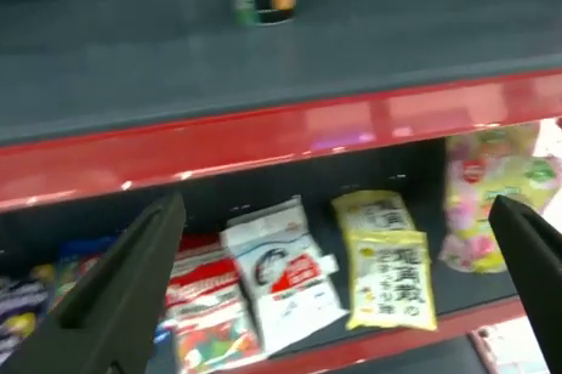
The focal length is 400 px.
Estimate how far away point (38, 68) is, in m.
0.33
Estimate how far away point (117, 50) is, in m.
0.35
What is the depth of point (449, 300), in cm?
64.4
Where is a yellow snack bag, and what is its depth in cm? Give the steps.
Position in the image: (390, 273)
Opposite edges: (351, 280), (430, 280)
Size in the image = 430 - 351 = 79 px
Real size: about 12.7 cm
Distance = focal length * real size / size in the image = 400 * 12.7 / 79 = 64.3 cm
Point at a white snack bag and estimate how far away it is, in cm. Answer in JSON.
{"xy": [281, 273], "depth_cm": 62.2}
